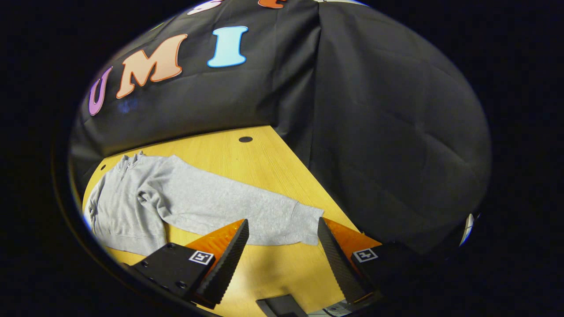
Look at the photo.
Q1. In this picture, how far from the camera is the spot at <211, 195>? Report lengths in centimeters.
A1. around 29.4 centimeters

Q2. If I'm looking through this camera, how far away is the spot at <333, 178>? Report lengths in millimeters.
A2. around 783 millimeters

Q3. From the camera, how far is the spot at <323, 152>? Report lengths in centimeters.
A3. around 80.4 centimeters

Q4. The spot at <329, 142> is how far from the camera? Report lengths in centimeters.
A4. around 74.5 centimeters

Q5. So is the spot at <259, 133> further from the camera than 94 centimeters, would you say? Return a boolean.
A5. false

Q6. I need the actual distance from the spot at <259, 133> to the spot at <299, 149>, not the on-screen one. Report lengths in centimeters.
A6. around 34.2 centimeters

